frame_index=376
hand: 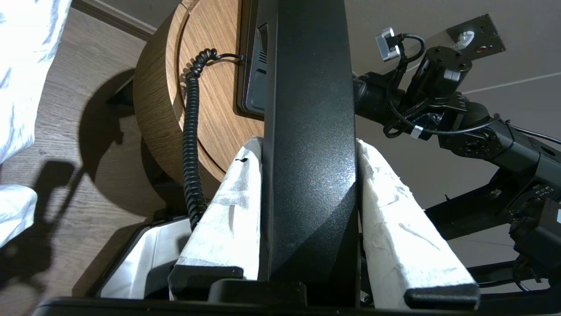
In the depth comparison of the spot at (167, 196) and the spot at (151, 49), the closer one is the spot at (151, 49).
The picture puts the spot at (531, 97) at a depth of 83 cm.
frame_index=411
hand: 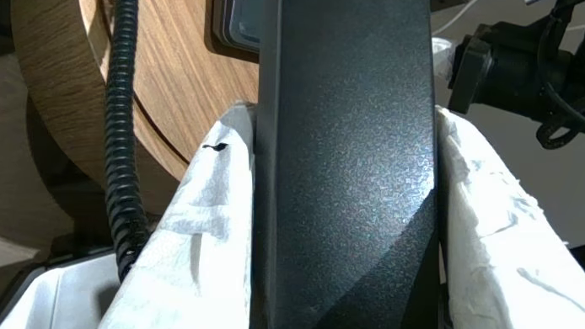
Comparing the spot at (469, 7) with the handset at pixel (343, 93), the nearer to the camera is the handset at pixel (343, 93).
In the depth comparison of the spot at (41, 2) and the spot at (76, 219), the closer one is the spot at (41, 2).
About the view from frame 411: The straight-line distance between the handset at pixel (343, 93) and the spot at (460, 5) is 106 cm.
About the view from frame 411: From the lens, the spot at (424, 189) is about 10 cm away.
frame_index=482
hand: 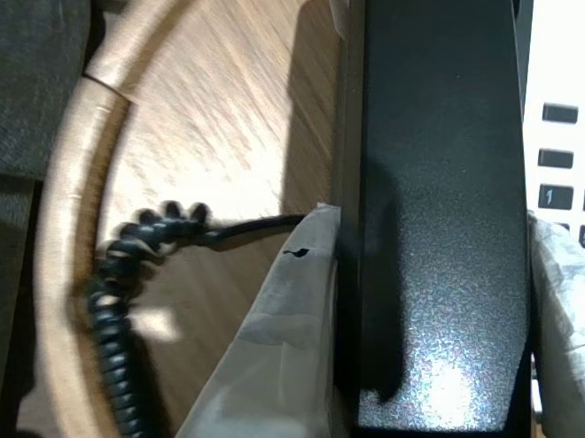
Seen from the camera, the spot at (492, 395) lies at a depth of 8 cm.
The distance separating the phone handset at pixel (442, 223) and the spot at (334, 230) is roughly 2 cm.
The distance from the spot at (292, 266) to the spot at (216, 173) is 16 cm.
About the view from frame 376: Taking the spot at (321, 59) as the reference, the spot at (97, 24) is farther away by 73 cm.
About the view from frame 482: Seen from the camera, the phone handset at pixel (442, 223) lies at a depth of 10 cm.
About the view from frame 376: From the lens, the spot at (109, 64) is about 87 cm away.
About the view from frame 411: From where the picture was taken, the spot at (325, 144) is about 10 cm away.
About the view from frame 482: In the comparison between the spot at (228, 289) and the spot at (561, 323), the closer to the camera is the spot at (561, 323).
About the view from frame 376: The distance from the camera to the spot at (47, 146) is 76 cm.
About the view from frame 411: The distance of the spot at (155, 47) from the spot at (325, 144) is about 33 cm.
